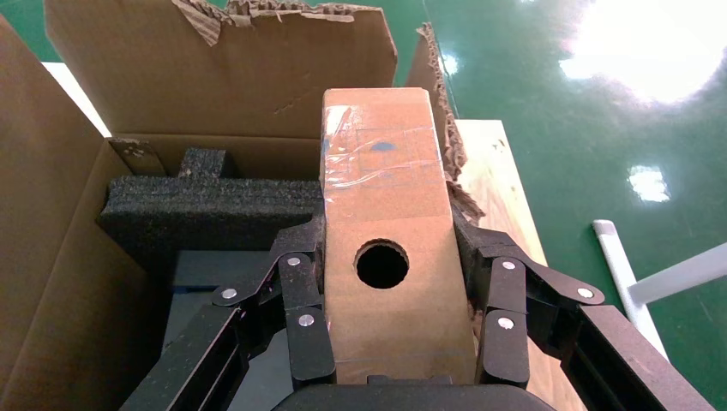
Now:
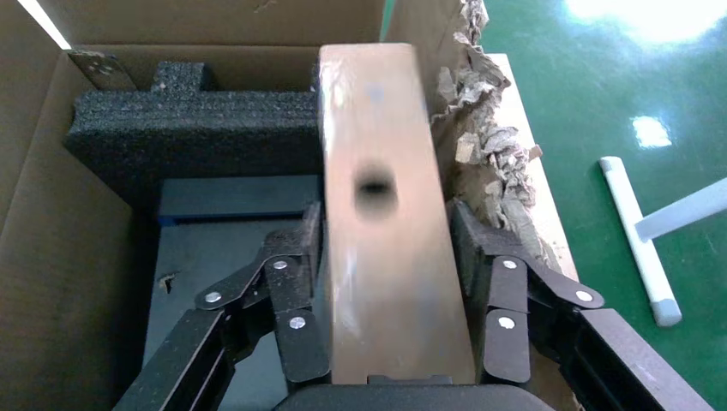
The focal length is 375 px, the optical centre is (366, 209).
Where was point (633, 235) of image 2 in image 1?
[627, 298]
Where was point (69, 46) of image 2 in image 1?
[110, 134]
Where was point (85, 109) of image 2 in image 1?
[119, 191]
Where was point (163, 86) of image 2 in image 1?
[189, 172]
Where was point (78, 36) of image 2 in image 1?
[119, 127]
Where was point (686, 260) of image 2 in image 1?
[681, 326]
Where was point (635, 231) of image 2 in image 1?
[629, 295]
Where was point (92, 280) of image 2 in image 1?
[106, 345]
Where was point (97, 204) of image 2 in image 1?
[117, 272]
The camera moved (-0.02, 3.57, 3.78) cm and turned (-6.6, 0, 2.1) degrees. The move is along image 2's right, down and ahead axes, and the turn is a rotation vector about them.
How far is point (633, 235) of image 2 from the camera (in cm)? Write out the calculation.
In image 1: (627, 298)
Lens distortion: small
With the camera's turn undone = (627, 298) rotated by (6.6, 0, -2.1) degrees = (624, 244)
Disparity in x = 624 − 633 = -9 px, too small to triangulate
Depth by eye ≈ 114.2 cm
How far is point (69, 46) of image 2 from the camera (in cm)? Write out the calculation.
In image 1: (110, 134)
Lens distortion: small
With the camera's turn undone = (110, 134) rotated by (6.6, 0, -2.1) degrees = (99, 98)
Disparity in y = 98 − 46 = 52 px
Pixels from centre = 98 − 209 = -111 px
Depth = (focal length × move down − pixels from centre × move ahead) ÷ disparity = (375 × 3.57 − (-111) × 3.78) ÷ 52 = (1338.75 − (-419.58)) ÷ 52 = 1758.33 ÷ 52 = 33.8 cm
